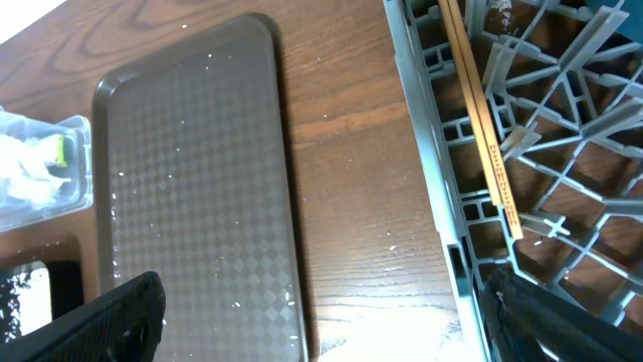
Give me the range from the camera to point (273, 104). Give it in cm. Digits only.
35.2
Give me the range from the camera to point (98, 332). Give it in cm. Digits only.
6.7
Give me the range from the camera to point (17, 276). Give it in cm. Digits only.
52.3
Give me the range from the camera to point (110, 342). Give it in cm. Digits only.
7.0
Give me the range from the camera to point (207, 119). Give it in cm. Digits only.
39.0
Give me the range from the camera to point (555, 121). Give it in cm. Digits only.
24.2
